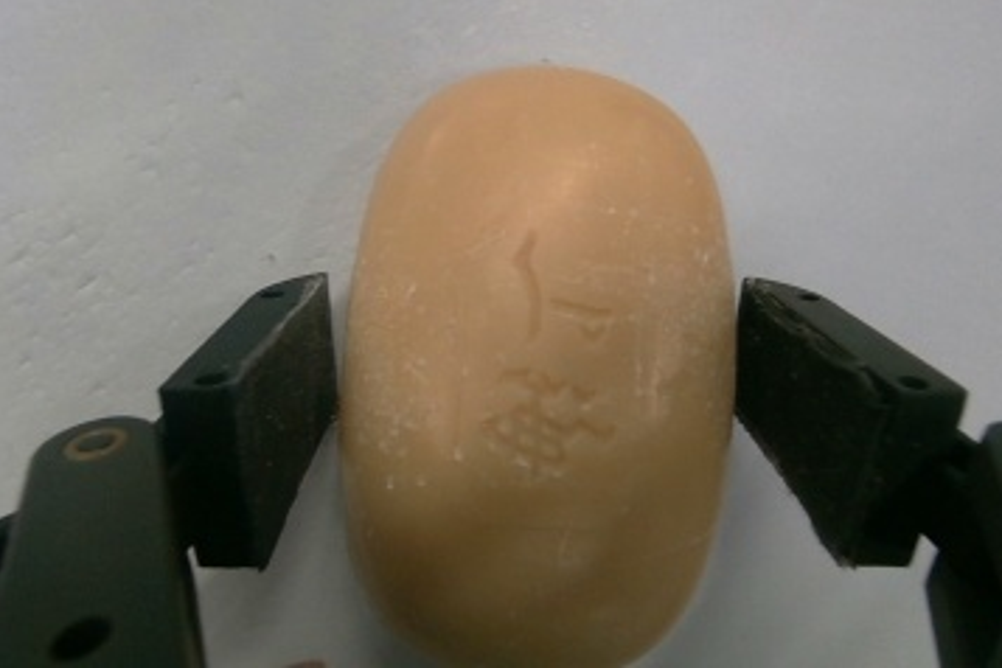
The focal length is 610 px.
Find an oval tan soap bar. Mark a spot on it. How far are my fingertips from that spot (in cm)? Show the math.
Where the fingertips would meet: pixel (521, 305), depth: about 10.8 cm
Oval tan soap bar: pixel (537, 408), depth: about 7.7 cm
Forward = object depth - fingertip depth = 7.7 - 10.8 = -3.1 cm
Right of the fingertips: about 0.1 cm
Down from the fingertips: about 1.4 cm
Total distance = sqrt(forward^2 + right^2 + down^2) = sqrt((-3.1)^2 + 0.1^2 + 1.4^2) = 3.4 cm
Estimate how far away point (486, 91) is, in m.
0.092
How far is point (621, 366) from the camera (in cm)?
7.9
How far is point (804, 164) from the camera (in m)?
0.116
